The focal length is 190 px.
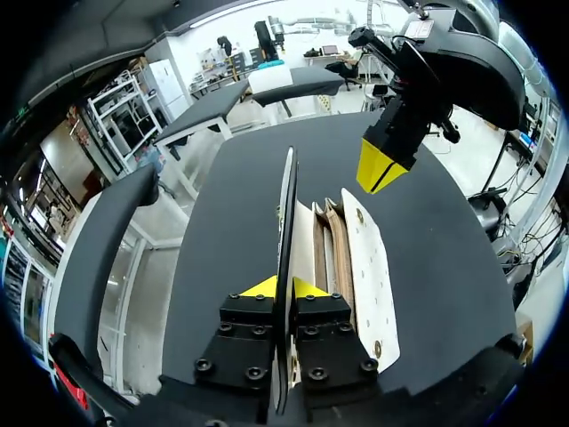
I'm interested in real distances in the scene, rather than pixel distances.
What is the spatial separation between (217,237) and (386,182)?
1.163ft

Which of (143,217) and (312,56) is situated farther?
(312,56)

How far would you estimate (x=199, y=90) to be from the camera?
3.945m

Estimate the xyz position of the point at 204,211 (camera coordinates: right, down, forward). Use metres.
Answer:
(-0.211, -0.001, 0.465)

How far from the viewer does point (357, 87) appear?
331.6 centimetres

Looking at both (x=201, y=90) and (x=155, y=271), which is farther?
(x=201, y=90)

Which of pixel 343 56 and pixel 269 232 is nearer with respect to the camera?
pixel 269 232

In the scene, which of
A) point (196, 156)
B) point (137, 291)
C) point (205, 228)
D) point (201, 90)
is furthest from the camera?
point (201, 90)

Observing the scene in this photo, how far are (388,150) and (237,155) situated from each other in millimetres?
566

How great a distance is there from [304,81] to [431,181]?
1314 millimetres

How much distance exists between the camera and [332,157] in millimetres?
483

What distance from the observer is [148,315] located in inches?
42.09

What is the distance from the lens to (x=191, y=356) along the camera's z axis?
23.1 centimetres

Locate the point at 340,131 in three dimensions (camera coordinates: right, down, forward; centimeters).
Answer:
(18.7, -26.9, 57.1)

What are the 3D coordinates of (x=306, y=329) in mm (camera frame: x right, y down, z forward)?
(9, 49, 67)

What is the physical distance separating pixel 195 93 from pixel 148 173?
4.764 metres

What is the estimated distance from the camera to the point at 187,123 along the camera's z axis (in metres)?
1.227

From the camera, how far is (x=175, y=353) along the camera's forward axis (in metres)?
0.235

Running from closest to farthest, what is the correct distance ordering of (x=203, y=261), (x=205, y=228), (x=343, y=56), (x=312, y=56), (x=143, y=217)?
(x=203, y=261) → (x=205, y=228) → (x=143, y=217) → (x=343, y=56) → (x=312, y=56)

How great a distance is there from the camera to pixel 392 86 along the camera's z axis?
10.5 cm

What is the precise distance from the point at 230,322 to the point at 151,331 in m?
1.617

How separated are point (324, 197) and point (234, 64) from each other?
5040 millimetres

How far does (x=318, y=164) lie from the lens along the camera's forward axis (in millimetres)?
478
